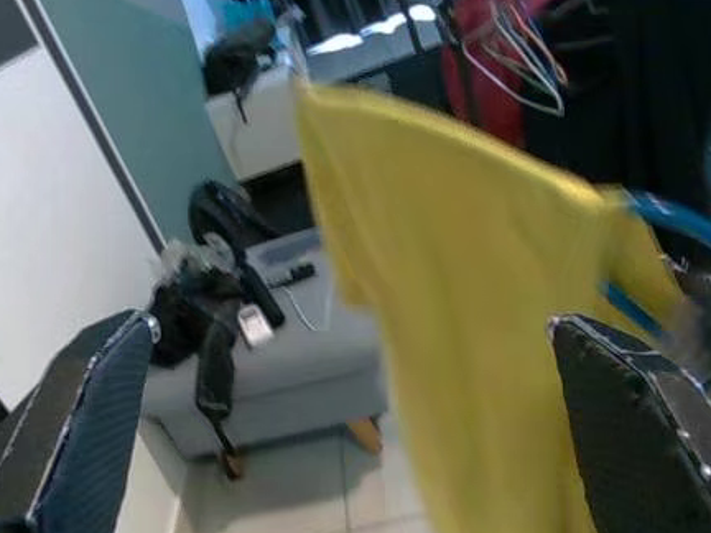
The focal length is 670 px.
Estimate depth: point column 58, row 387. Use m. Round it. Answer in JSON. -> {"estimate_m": 0.08}
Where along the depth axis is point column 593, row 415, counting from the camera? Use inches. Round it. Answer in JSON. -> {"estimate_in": 4}
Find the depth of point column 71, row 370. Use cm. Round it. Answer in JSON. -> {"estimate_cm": 9}
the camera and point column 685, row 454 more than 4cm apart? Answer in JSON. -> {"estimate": true}
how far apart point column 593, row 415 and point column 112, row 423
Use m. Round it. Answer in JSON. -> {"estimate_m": 0.07}
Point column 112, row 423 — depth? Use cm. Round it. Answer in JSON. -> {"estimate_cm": 9}
